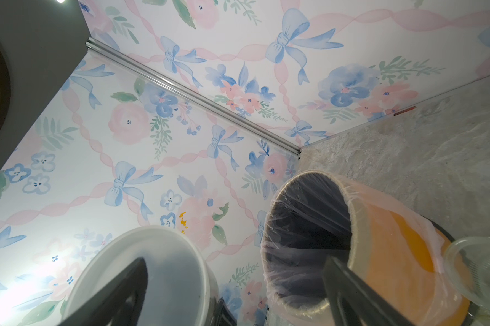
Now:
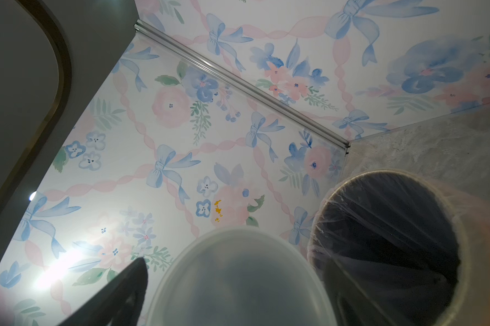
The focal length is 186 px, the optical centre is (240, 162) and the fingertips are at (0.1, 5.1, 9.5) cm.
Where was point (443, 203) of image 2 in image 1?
[343, 192]
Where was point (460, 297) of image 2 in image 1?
[351, 259]
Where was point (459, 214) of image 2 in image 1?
[351, 199]
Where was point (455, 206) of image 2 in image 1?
[349, 193]
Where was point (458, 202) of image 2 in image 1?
[351, 190]
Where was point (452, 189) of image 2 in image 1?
[351, 181]
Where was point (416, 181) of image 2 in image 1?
[329, 178]
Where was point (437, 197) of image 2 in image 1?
[340, 188]
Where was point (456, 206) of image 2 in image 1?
[350, 193]
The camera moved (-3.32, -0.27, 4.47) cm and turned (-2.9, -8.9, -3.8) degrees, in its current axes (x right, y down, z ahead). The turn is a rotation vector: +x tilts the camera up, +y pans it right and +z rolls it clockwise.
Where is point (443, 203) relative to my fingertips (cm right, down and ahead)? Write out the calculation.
Same point in image 1: (343, 192)
Lens distortion: small
Without the rotation = (343, 192) rotated by (2.9, 8.9, 3.8) degrees = (381, 193)
Disparity in x = 381 - 443 = -62 px
Pixels from centre = 381 - 240 = 141 px
Depth = (focal length * move right - pixels from centre * move ahead) / disparity = (186 * (-3.32) - 141 * 4.47) / (-62) = (-617.52 - 630.27) / (-62) = -1247.79 / (-62) = 20.1 cm
Right of the camera ≈ 22.1 cm
Down from the camera ≈ 4.1 cm
Offset = (right, down, depth) - fingertips = (22.1, 4.1, 20.1) - (0.1, 5.1, 9.5) = (22.0, -1.0, 10.6) cm
Between the fingers? no
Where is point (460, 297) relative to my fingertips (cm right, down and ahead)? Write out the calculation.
Same point in image 1: (351, 259)
Lens distortion: small
Without the rotation = (351, 259) rotated by (2.9, 8.9, 3.8) degrees = (383, 266)
Disparity in x = 383 - 460 = -77 px
Pixels from centre = 383 - 240 = 143 px
Depth = (focal length * move right - pixels from centre * move ahead) / disparity = (186 * (-3.32) - 143 * 4.47) / (-77) = (-617.52 - 639.21) / (-77) = -1256.73 / (-77) = 16.3 cm
Right of the camera ≈ 19.4 cm
Down from the camera ≈ 11.0 cm
Offset = (right, down, depth) - fingertips = (19.4, 11.0, 16.3) - (0.1, 5.1, 9.5) = (19.3, 5.9, 6.8) cm
Between the fingers? no
